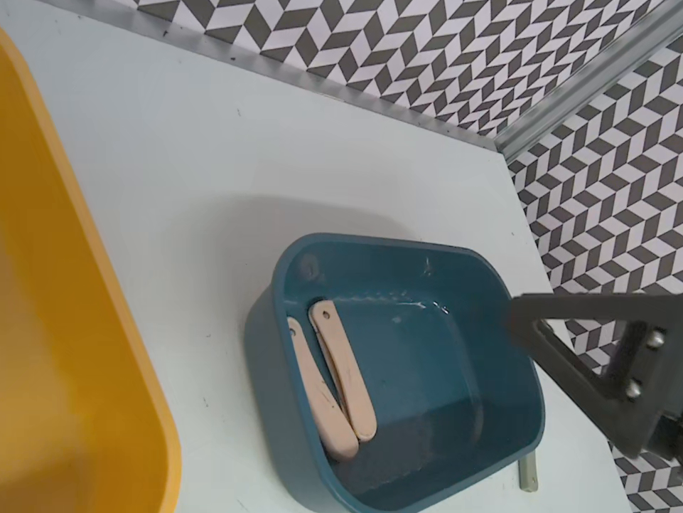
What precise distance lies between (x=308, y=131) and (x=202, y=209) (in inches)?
5.44

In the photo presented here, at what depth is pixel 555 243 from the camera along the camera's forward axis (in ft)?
2.29

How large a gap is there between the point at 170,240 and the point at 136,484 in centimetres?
15.0

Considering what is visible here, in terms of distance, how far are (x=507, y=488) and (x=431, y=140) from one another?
0.36 m

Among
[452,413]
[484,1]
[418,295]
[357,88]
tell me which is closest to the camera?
[452,413]

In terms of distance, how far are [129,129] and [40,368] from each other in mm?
157

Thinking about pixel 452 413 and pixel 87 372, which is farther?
pixel 452 413

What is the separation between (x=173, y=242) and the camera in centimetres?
31.2

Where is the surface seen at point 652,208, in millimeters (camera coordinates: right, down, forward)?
(403, -57, 605)

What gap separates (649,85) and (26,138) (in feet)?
2.17

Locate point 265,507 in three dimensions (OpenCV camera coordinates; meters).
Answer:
(-0.044, 0.140, 0.269)

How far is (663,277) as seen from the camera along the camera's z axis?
59.3 centimetres

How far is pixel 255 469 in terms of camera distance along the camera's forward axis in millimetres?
275

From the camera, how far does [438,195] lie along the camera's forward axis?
0.53m

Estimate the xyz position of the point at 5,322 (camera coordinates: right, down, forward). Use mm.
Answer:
(-151, 30, 228)

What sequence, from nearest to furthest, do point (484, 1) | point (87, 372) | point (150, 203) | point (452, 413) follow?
point (87, 372) < point (150, 203) < point (452, 413) < point (484, 1)

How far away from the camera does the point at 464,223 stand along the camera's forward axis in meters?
0.55

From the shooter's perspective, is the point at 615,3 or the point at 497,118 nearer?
the point at 615,3

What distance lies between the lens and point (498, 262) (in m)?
0.56

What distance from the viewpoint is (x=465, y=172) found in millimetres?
589

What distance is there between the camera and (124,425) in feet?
0.68

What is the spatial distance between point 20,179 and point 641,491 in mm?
744

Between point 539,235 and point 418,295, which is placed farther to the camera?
point 539,235
